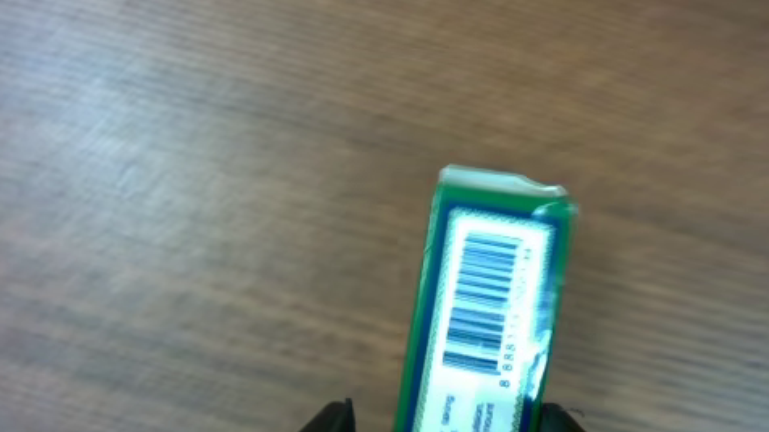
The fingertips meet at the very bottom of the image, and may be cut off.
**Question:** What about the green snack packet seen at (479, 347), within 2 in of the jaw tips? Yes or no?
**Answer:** Yes.

